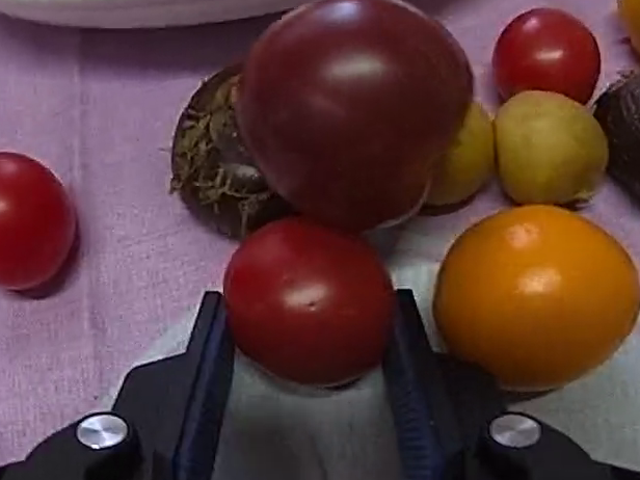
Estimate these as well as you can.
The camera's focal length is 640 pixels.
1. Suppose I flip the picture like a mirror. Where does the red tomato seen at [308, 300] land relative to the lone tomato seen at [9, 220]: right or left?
Left
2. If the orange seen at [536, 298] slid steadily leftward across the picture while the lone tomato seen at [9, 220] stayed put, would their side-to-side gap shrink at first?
Yes
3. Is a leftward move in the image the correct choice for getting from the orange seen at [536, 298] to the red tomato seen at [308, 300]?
Yes
